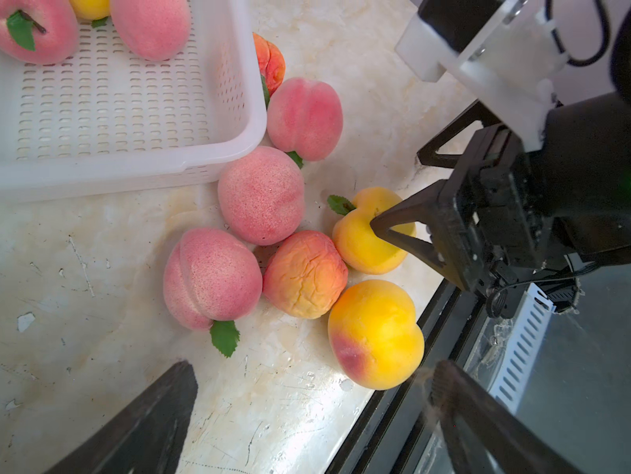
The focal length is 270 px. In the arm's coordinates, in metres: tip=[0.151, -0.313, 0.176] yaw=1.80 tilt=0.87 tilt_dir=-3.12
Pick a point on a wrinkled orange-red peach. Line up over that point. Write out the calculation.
Wrinkled orange-red peach: at (306, 270)
Going straight down, the gripper lands at: (269, 354)
Error right in the picture ~ 0.020 m
Error up in the picture ~ 0.059 m
Picture right, in the arm's axes = (cos(yaw), sin(yaw)) = (cos(1.80), sin(1.80)) = (-0.227, 0.974)
Picture up, in the arm's axes = (-sin(yaw), cos(yaw)) = (-0.974, -0.227)
Move = error right * picture right + error up * picture up = 0.020 * (-0.227, 0.974) + 0.059 * (-0.974, -0.227) = (-0.062, 0.006) m
Goal = tip + move = (0.151, -0.313) + (-0.062, 0.006) = (0.089, -0.307) m
Distance to move = sqrt((-0.062)**2 + 0.006**2) = 0.062 m
Lined up before moving (within 0.02 m)? 0.062 >= 0.02, so no
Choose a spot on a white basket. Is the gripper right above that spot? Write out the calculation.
White basket: at (107, 122)
Going straight down, the gripper lands at: (269, 354)
Error right in the picture ~ -0.177 m
Error up in the picture ~ 0.206 m
Picture right, in the arm's axes = (cos(yaw), sin(yaw)) = (cos(1.80), sin(1.80)) = (-0.227, 0.974)
Picture up, in the arm's axes = (-sin(yaw), cos(yaw)) = (-0.974, -0.227)
Move = error right * picture right + error up * picture up = -0.177 * (-0.227, 0.974) + 0.206 * (-0.974, -0.227) = (-0.160, -0.219) m
Goal = tip + move = (0.151, -0.313) + (-0.160, -0.219) = (-0.009, -0.532) m
Distance to move = sqrt((-0.160)**2 + (-0.219)**2) = 0.271 m
Lined up (within 0.02 m)? 0.271 >= 0.02, so no
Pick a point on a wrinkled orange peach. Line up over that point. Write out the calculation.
Wrinkled orange peach: at (272, 64)
Going straight down, the gripper lands at: (269, 354)
Error right in the picture ~ -0.016 m
Error up in the picture ~ 0.272 m
Picture right, in the arm's axes = (cos(yaw), sin(yaw)) = (cos(1.80), sin(1.80)) = (-0.227, 0.974)
Picture up, in the arm's axes = (-sin(yaw), cos(yaw)) = (-0.974, -0.227)
Move = error right * picture right + error up * picture up = -0.016 * (-0.227, 0.974) + 0.272 * (-0.974, -0.227) = (-0.261, -0.077) m
Goal = tip + move = (0.151, -0.313) + (-0.261, -0.077) = (-0.110, -0.390) m
Distance to move = sqrt((-0.261)**2 + (-0.077)**2) = 0.272 m
Lined up before moving (within 0.02 m)? 0.272 >= 0.02, so no
